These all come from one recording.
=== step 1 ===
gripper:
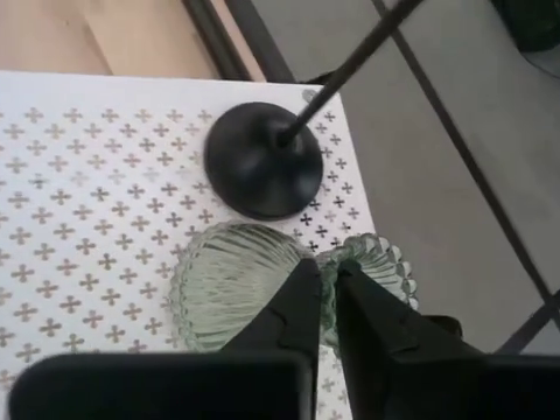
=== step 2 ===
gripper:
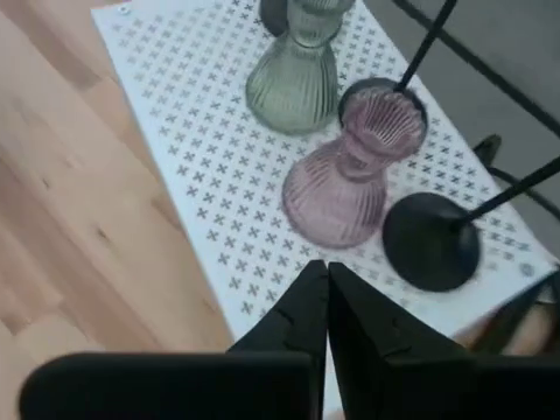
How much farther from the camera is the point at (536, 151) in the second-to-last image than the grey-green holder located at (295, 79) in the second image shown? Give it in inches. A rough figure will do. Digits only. 67
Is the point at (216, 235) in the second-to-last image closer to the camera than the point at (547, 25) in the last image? yes
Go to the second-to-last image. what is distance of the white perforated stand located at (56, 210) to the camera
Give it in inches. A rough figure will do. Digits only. 7
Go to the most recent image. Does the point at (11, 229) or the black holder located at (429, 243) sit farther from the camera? point at (11, 229)
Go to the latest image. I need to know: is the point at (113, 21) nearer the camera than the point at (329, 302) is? no
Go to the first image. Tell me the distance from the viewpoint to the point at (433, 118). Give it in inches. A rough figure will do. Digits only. 68
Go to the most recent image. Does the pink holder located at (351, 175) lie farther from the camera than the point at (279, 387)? yes
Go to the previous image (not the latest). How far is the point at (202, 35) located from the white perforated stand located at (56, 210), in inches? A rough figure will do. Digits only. 11
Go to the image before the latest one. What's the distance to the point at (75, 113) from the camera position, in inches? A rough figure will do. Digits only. 7
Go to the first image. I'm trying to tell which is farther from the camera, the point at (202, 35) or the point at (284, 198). point at (202, 35)
